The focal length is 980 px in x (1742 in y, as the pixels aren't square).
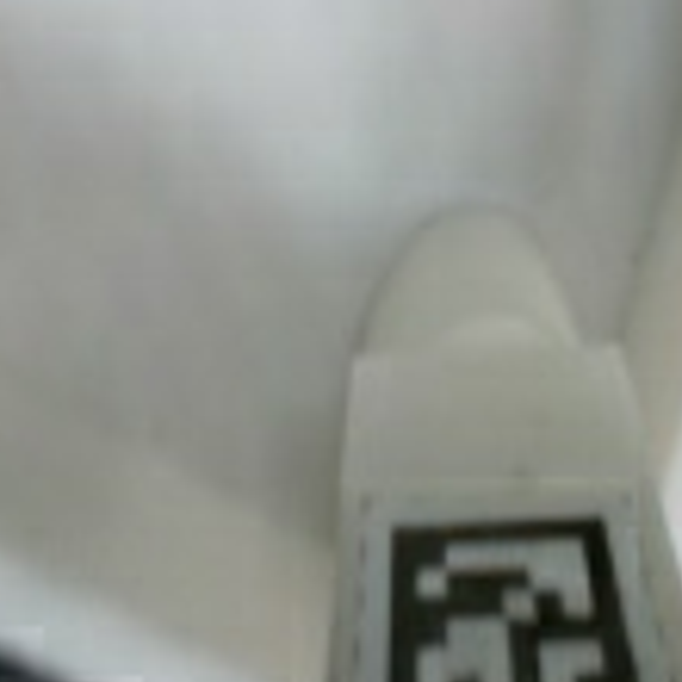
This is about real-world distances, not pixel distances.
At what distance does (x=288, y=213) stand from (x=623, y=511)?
0.210 ft

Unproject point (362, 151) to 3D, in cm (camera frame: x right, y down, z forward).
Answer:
(0.3, -1.4, 13.4)

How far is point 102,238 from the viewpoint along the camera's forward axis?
136mm

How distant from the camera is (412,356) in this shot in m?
0.10

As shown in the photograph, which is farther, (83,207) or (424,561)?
(83,207)

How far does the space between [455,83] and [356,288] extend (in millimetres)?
21

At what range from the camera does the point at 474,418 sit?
9.3 centimetres

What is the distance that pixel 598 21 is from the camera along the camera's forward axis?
0.13m

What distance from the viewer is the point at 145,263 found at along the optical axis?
13.7 centimetres

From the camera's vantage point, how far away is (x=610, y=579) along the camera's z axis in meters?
0.08

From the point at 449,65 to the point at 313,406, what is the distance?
0.109 feet

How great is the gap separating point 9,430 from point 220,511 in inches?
1.10

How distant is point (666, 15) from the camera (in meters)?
0.13

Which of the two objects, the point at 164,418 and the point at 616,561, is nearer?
the point at 616,561

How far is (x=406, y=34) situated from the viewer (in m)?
0.13

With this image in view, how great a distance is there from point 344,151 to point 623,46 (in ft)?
0.13

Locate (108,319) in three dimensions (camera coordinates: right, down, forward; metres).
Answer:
(-0.031, -0.002, 0.139)

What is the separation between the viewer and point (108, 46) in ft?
0.43

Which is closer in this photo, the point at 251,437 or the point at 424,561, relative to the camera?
the point at 424,561

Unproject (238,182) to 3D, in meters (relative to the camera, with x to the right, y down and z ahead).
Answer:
(-0.014, -0.012, 0.135)
